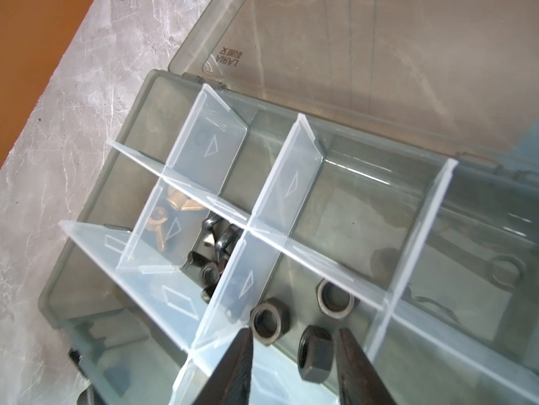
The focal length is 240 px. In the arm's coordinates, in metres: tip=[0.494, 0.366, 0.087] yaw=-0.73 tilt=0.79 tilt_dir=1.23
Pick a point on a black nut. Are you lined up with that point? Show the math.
Black nut: pixel (314, 355)
Where the gripper would land if it went straight down: (326, 313)
Offset right in the image ≈ -0.004 m
Offset up in the image ≈ -0.020 m
Image right, in the arm's axes = (cos(yaw), sin(yaw)) = (cos(-0.73), sin(-0.73)) = (0.745, -0.667)
Image up, in the arm's axes = (-sin(yaw), cos(yaw)) = (0.667, 0.745)
Move = offset right * image right + offset up * image up = -0.004 * (0.745, -0.667) + (-0.020) * (0.667, 0.745) = (-0.016, -0.012) m
Goal = tip + move = (0.494, 0.366) + (-0.016, -0.012) = (0.478, 0.354) m
Distance to move = sqrt((-0.016)^2 + (-0.012)^2) = 0.02000 m
Lined up (within 0.02 m)? 0.02000 >= 0.02, so no
